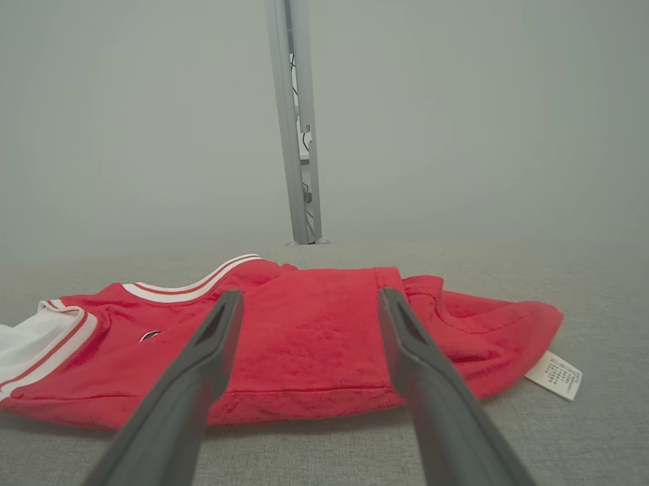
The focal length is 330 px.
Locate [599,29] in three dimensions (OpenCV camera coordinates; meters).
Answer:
(0.468, -0.365, 0.600)

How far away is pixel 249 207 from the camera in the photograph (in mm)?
786

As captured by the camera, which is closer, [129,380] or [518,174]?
[129,380]

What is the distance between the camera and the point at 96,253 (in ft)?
2.818

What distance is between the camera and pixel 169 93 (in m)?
0.698

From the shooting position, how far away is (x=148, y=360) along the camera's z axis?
0.713 feet

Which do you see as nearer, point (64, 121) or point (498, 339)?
point (498, 339)

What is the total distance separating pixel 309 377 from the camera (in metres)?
0.194

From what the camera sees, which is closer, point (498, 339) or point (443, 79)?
point (498, 339)

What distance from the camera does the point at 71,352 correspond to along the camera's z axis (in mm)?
238

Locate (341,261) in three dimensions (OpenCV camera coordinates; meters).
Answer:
(0.021, 0.024, 0.418)

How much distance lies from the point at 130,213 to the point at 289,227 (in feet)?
1.313

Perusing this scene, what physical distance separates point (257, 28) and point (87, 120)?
0.426 metres

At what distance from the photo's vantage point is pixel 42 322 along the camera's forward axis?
0.860ft

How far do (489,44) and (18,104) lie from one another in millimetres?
983

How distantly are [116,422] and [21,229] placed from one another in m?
0.965

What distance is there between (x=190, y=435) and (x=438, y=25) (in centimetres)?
73.6

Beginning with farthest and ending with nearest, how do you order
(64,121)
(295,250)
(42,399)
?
(64,121), (295,250), (42,399)

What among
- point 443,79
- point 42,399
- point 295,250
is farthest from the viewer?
point 443,79

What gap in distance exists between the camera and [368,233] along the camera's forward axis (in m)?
0.796

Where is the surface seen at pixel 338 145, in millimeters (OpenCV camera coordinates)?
(28, -203, 723)

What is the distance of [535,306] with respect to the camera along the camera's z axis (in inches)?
9.91

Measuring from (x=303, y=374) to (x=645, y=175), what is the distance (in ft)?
2.755
